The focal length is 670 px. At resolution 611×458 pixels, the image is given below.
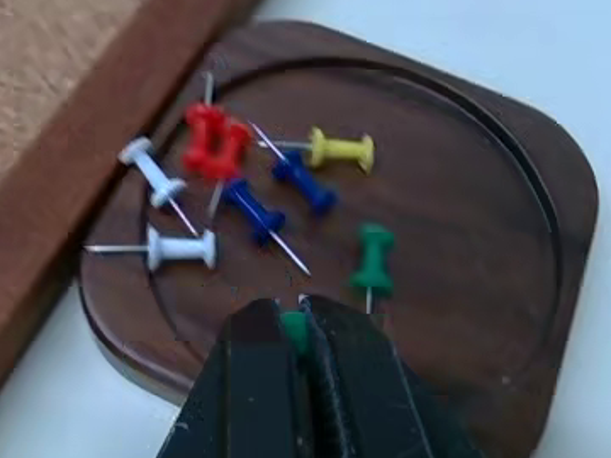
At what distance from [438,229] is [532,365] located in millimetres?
31

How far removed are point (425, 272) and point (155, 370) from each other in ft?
0.180

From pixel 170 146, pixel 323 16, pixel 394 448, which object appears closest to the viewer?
pixel 394 448

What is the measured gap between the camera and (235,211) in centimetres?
13.2

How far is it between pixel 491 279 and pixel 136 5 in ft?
0.318

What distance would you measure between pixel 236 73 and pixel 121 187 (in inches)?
1.48

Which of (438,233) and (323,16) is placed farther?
(323,16)

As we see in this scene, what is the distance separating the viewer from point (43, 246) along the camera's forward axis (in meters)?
0.117

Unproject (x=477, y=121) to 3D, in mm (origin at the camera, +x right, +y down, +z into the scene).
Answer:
(37, -23, 152)

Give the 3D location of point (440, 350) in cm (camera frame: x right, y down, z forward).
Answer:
(2.4, 2.2, 12.5)

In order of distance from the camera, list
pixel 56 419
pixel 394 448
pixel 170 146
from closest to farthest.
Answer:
pixel 394 448 < pixel 56 419 < pixel 170 146

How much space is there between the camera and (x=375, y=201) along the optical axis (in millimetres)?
139

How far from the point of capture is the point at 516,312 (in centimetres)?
13.0

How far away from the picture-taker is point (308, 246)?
0.132 m

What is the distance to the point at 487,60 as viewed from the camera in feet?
0.566

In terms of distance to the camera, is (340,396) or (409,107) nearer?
(340,396)

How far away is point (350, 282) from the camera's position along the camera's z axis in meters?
0.129

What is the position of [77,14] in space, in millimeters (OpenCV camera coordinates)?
(-51, -48, 147)

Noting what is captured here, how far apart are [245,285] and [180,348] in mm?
18

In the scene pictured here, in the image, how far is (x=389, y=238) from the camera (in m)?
0.132

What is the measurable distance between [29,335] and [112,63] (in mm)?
60

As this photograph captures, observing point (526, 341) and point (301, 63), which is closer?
point (526, 341)

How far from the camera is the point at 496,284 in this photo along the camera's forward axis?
0.436ft
